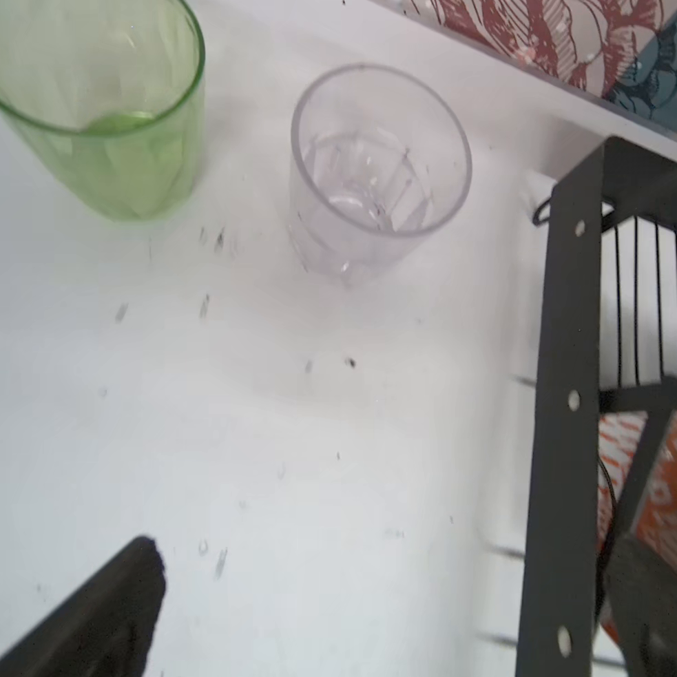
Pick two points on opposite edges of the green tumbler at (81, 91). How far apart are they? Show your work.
Real span: about 8.3 cm
Opposite edges: (25, 139), (185, 3)
Span in pixels = sqrt((185 - 25)^2 + (139 - 3)^2) = 210 px
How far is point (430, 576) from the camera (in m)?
0.241
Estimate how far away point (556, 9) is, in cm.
37.4
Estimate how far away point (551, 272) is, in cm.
28.6
